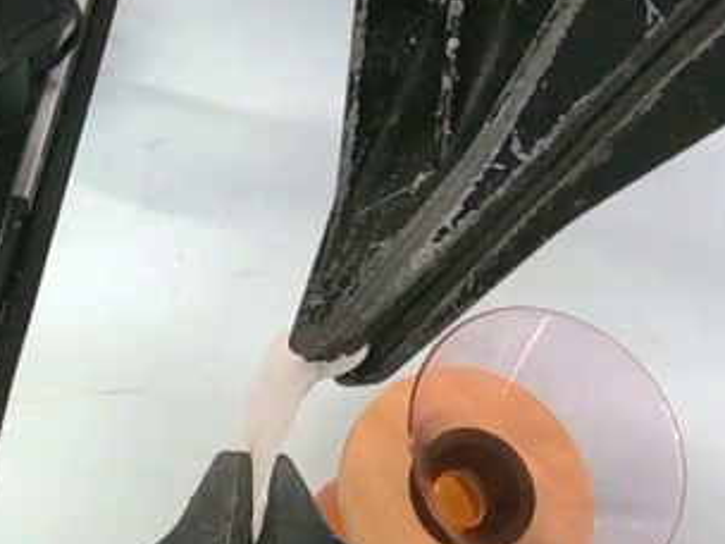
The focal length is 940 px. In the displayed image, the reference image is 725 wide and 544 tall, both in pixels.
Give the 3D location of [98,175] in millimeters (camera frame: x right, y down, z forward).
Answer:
(-170, -62, 597)

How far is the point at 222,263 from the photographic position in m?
0.593

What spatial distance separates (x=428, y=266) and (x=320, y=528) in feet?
0.159

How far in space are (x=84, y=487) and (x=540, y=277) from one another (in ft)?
1.115

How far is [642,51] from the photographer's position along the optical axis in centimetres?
13.4

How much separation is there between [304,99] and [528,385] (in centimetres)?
32.4

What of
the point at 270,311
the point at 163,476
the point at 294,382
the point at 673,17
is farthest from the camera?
the point at 270,311

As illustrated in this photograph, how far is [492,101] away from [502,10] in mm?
17

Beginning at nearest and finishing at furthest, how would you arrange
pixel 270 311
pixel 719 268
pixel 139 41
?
pixel 270 311 → pixel 139 41 → pixel 719 268

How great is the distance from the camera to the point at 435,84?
0.153 meters

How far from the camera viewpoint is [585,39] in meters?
0.131

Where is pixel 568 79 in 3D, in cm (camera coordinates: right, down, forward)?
(2.8, -2.6, 13.4)

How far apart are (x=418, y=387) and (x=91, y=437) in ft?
0.695

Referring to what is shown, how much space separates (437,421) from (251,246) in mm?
226

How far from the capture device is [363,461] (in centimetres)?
40.4

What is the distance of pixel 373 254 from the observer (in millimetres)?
145

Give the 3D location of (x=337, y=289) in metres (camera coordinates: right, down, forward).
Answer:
(-0.004, 0.003, 0.148)

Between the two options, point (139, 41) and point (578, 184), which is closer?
point (578, 184)

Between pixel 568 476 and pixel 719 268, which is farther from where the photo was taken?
pixel 719 268

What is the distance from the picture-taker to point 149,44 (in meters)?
0.658

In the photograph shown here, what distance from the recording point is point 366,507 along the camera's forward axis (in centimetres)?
39.6

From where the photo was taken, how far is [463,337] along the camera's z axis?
1.283 ft

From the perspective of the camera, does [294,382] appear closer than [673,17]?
No
